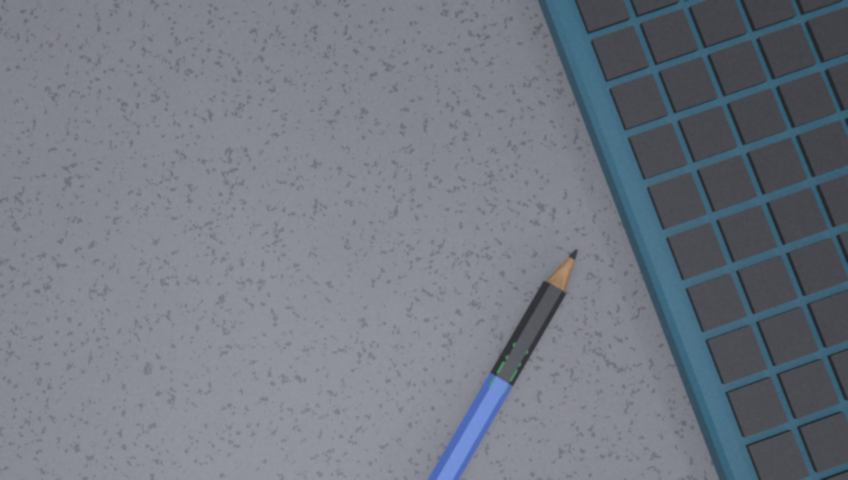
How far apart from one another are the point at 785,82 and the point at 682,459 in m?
0.14

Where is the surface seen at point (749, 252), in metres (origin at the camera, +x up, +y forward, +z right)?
(-0.004, 0.297, 0.114)

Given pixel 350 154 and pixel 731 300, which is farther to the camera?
pixel 350 154

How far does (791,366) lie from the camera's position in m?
0.29

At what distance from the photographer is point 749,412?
0.953ft

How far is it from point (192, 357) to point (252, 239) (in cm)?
4.8

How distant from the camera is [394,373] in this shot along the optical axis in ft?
1.01

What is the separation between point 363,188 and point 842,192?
0.17 meters

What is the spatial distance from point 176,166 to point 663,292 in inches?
7.23

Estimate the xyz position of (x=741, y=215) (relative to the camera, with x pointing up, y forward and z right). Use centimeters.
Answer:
(0.9, 29.8, 11.2)

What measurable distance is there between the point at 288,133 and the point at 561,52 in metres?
0.11

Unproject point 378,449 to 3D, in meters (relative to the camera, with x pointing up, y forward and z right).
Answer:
(-0.075, 0.306, -0.016)

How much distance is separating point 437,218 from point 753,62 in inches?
4.98

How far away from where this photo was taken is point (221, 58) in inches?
12.71

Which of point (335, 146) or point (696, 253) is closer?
point (696, 253)

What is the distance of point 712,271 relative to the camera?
0.30 metres

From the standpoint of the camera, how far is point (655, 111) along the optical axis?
11.92 inches

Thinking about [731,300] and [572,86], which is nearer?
[731,300]

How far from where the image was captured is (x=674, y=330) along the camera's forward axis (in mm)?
298

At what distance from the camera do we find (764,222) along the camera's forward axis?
0.978ft

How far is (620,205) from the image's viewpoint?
1.008 feet
